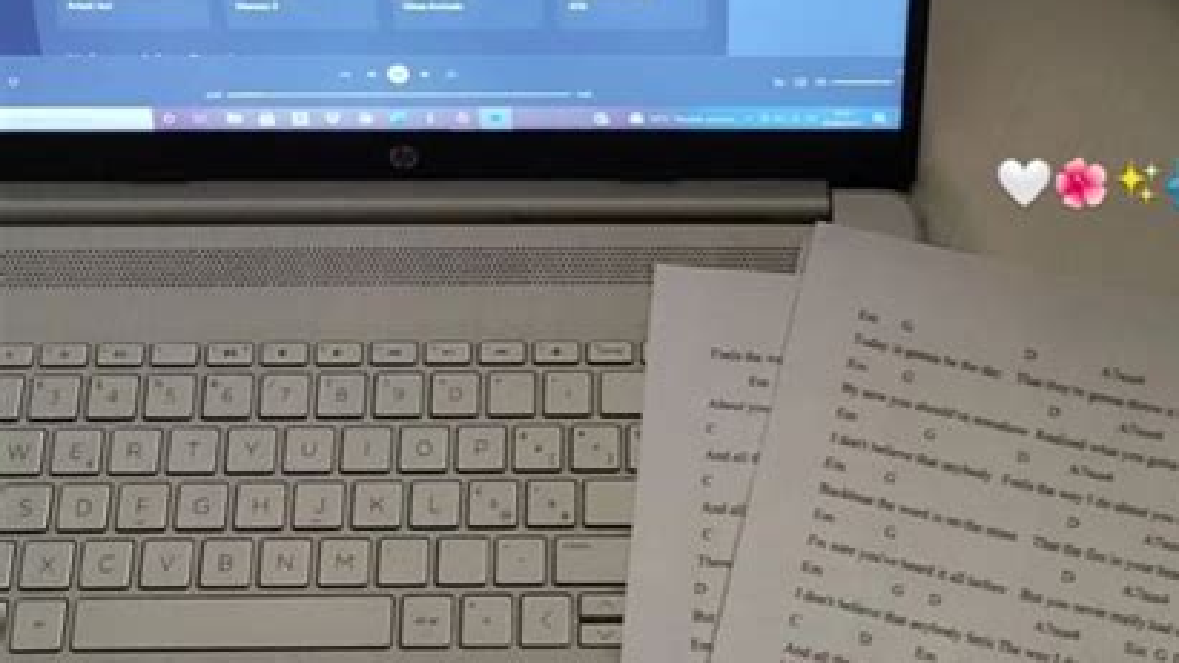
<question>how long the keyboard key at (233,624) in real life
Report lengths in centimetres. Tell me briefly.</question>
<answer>That's around 9.8 cm.</answer>
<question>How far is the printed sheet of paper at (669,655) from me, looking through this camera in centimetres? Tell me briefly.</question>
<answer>I'd say 96.3 cm.</answer>
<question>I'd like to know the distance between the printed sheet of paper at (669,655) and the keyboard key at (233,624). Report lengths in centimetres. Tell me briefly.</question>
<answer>It comes to 12.9 cm.</answer>
